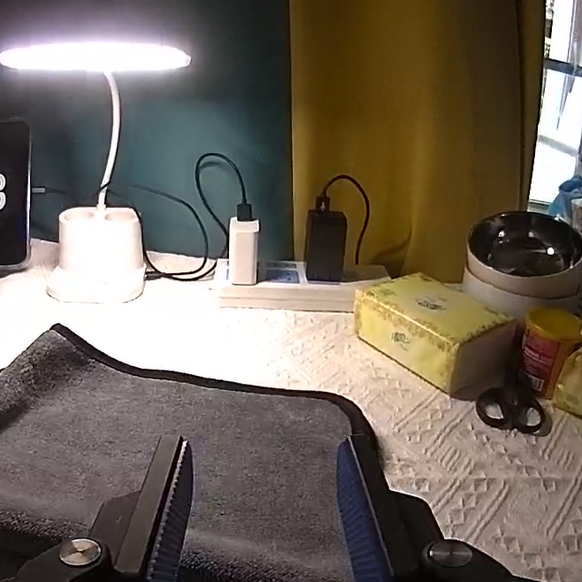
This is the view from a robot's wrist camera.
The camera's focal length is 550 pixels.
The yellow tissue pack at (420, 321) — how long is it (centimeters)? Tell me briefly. I'd say 14.7 centimetres.
